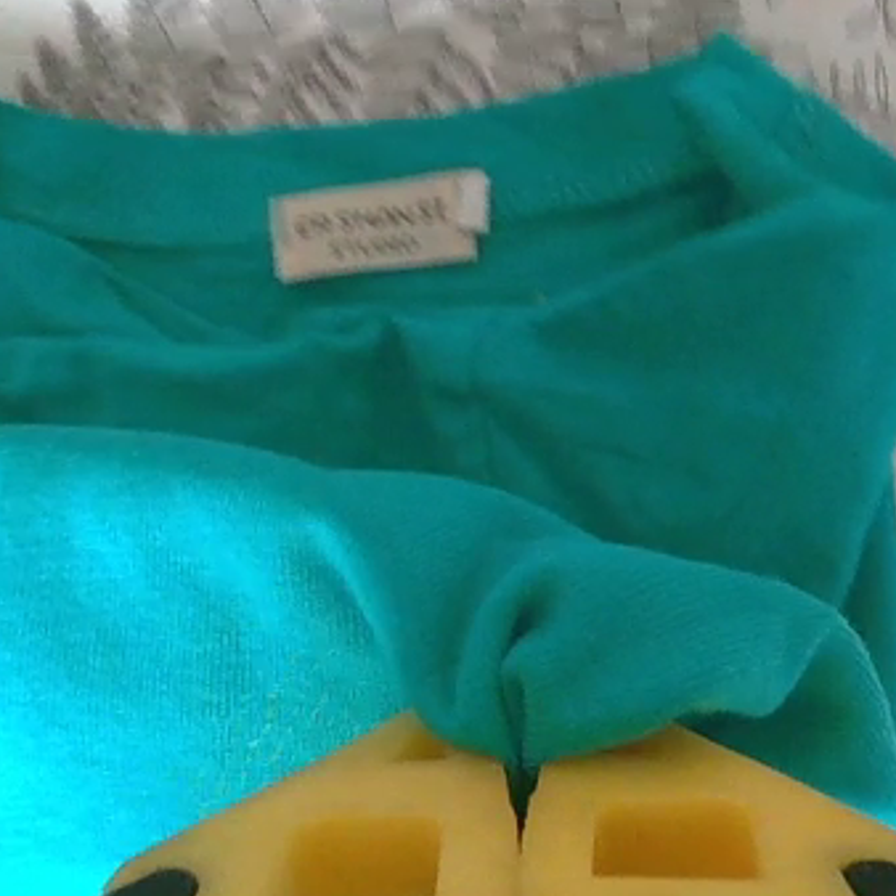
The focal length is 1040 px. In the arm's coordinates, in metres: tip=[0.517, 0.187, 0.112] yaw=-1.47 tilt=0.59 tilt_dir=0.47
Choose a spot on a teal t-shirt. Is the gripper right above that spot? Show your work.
Teal t-shirt: pixel (181, 512)
Going straight down, the gripper lands at: (632, 608)
Gap right in the picture ≈ -0.032 m
Gap up in the picture ≈ 0.021 m
Picture right, in the arm's axes = (cos(yaw), sin(yaw)) = (cos(-1.47), sin(-1.47)) = (0.101, -0.995)
Picture up, in the arm's axes = (-sin(yaw), cos(yaw)) = (0.995, 0.101)
Move = gap right × picture right + gap up × picture up = -0.032 × (0.101, -0.995) + 0.021 × (0.995, 0.101) = (0.018, 0.034) m
Target = tip + move = (0.517, 0.187) + (0.018, 0.034) = (0.535, 0.221) m
Length of the move = √(0.018² + 0.034²) = 0.038 m
Lined up (within 0.02 m)? 0.038 ≥ 0.02, so no
